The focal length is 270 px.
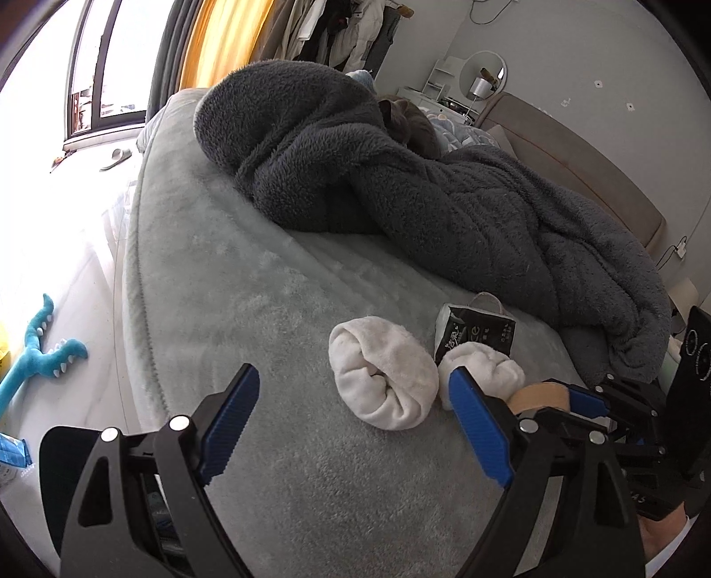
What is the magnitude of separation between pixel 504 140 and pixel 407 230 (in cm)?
163.9

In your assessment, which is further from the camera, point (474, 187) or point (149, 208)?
point (474, 187)

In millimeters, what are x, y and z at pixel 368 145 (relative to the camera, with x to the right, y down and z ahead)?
(14, -132, 216)

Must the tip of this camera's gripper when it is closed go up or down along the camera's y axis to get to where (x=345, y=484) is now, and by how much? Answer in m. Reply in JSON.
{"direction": "down", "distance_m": 0.066}

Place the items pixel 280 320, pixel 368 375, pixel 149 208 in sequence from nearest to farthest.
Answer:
pixel 368 375, pixel 280 320, pixel 149 208

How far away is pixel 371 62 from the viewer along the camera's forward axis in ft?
4.492

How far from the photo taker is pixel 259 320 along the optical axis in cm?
17.7

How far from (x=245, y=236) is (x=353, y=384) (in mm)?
166

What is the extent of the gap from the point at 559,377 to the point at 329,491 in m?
0.314

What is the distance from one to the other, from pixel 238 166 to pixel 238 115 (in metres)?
0.061

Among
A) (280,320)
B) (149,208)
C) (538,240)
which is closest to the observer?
(280,320)

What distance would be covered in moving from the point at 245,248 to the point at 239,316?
0.073 metres

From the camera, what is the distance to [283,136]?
0.789ft

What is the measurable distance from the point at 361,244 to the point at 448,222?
101 millimetres

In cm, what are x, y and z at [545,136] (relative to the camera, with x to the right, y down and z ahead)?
(131.8, -108.8, 128.7)

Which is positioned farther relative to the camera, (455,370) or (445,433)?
(445,433)

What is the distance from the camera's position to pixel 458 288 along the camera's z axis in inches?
12.65

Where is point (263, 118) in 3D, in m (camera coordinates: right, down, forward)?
(-0.093, -0.182, 0.229)

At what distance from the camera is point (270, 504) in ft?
0.338

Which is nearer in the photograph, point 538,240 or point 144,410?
point 144,410

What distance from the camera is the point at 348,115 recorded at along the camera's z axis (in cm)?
26.0

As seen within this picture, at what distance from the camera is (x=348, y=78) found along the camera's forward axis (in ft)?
0.863

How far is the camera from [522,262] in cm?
31.1

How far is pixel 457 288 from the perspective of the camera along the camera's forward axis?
0.318 meters

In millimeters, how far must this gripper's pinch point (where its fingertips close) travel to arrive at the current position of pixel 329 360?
33

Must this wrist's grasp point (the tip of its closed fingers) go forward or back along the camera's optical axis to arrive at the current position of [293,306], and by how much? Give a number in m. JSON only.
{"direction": "forward", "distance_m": 0.066}

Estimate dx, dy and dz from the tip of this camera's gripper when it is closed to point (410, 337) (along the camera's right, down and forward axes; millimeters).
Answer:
(36, -8, 36)
